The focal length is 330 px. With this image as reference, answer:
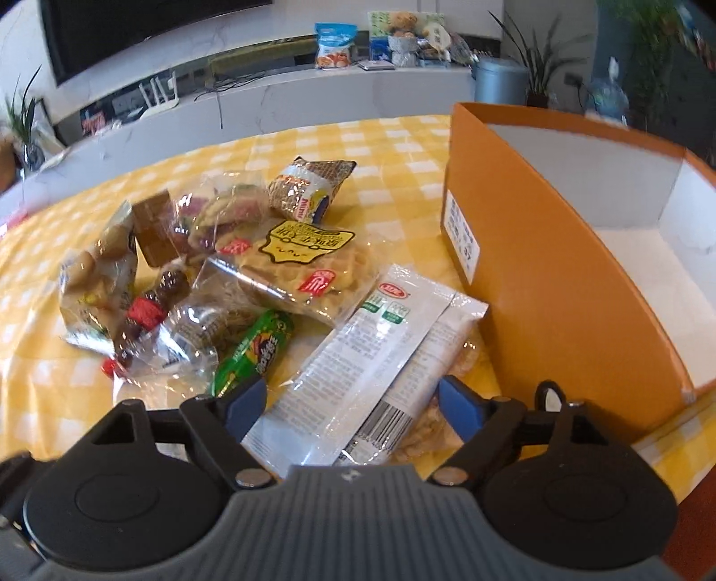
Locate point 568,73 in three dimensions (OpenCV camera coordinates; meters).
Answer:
(1.361, -1.442, 1.422)

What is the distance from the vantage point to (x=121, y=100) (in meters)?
1.203

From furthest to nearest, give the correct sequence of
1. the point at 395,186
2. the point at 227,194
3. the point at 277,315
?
the point at 395,186
the point at 227,194
the point at 277,315

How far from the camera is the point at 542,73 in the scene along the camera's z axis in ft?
4.133

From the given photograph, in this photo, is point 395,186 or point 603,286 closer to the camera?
point 603,286

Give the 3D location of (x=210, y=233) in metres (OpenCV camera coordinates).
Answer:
(-0.090, -0.043, 0.195)

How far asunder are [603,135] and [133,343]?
1.230ft

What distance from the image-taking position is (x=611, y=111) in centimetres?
135.0

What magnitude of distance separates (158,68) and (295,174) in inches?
66.79

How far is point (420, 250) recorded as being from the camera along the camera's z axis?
0.267m

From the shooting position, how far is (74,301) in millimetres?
165

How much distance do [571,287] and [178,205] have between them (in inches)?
9.07

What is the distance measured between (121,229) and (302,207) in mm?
127

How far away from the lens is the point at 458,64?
4.262 ft

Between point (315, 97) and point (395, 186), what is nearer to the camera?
point (395, 186)

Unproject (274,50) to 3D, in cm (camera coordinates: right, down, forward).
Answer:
(-37.8, -121.1, 125.4)

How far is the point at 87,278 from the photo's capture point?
0.558ft

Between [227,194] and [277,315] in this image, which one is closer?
[277,315]

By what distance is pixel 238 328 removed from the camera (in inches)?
6.88

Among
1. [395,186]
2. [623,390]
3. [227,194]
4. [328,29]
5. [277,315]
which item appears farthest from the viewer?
[328,29]

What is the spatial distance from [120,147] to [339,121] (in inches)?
41.92

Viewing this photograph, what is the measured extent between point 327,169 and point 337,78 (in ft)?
4.265

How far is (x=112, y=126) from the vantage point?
3.947 feet
